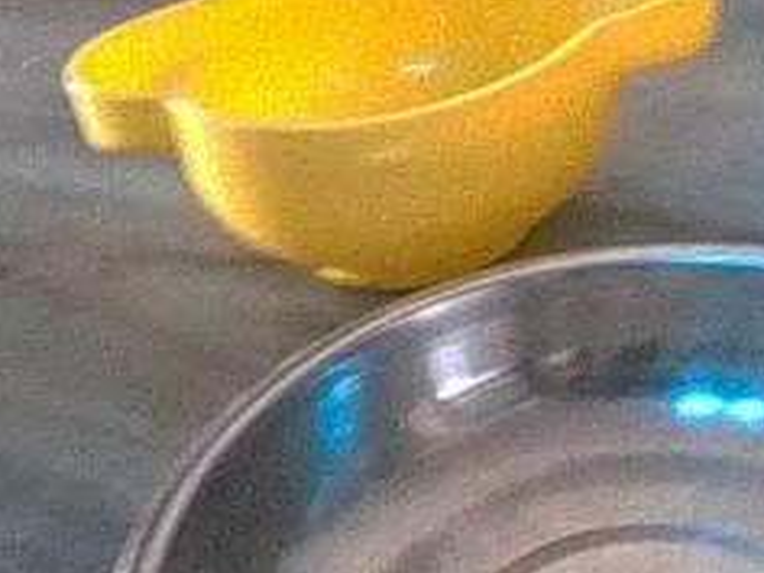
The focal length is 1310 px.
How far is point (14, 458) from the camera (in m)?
0.282
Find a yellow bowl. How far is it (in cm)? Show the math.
Location: (377, 166)
Opposite edges: (184, 159), (717, 25)
Size in pixels = sqrt((717 - 184)**2 + (159 - 25)**2) = 550 px
True size ~ 11.4 cm
Depth = focal length * true size / size in pixels = 1310 * 11.4 / 550 = 27.2 cm
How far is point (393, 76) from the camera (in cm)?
33.2
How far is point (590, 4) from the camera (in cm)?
29.8
